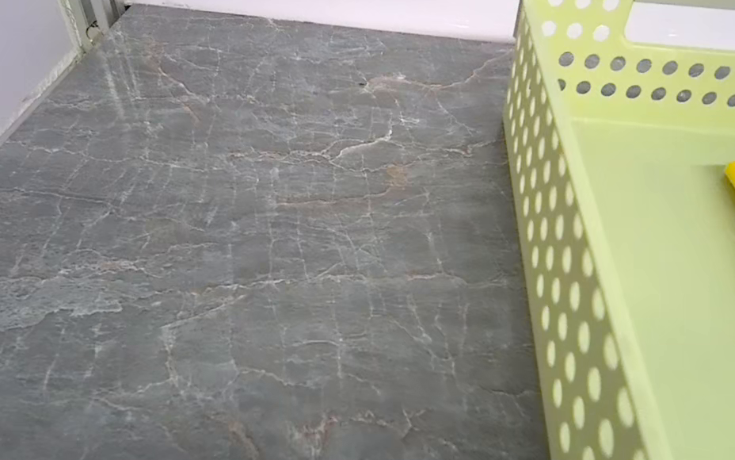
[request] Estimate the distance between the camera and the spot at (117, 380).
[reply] Approx. 0.207 metres.
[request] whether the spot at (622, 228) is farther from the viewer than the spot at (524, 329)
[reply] Yep.
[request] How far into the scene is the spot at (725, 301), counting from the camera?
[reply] Approx. 0.239 metres.
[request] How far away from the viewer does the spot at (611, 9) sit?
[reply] Approx. 0.289 metres.
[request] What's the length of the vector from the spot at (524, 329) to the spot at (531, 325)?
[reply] Approx. 0.003 metres.
